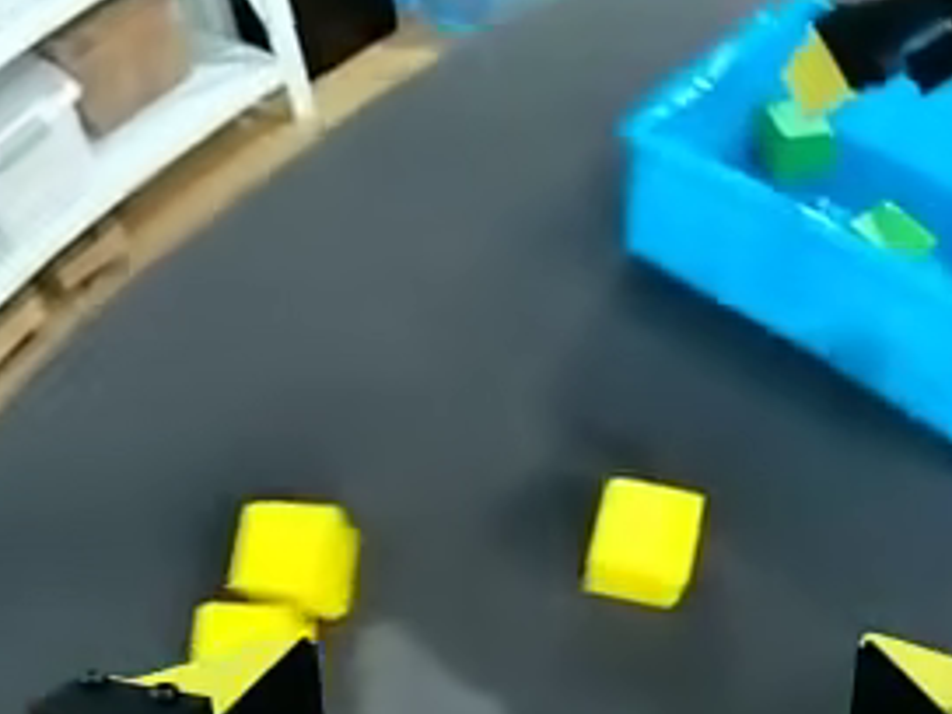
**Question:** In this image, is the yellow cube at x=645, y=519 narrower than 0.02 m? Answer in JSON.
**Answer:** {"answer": false}

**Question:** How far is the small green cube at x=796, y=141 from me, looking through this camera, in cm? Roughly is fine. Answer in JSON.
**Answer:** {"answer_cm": 33}

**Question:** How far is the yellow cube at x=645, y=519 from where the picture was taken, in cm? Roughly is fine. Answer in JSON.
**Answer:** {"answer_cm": 23}

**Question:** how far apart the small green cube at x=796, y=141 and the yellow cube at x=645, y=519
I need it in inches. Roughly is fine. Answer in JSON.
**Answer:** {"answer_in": 8}

